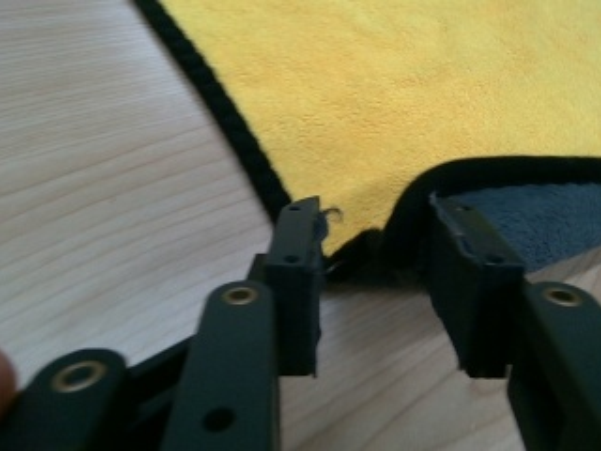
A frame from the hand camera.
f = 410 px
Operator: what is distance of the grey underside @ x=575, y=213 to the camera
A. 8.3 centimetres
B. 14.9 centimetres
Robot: B. 14.9 centimetres
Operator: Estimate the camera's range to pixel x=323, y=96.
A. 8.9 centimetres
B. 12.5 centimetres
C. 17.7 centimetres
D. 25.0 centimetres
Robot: C. 17.7 centimetres
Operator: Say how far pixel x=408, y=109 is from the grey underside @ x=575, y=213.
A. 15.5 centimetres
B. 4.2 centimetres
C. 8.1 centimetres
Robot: C. 8.1 centimetres
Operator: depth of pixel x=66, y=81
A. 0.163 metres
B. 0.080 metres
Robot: A. 0.163 metres
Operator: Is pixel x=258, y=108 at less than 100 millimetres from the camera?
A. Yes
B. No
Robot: B. No
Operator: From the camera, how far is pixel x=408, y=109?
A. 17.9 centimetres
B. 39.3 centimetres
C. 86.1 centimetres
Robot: A. 17.9 centimetres
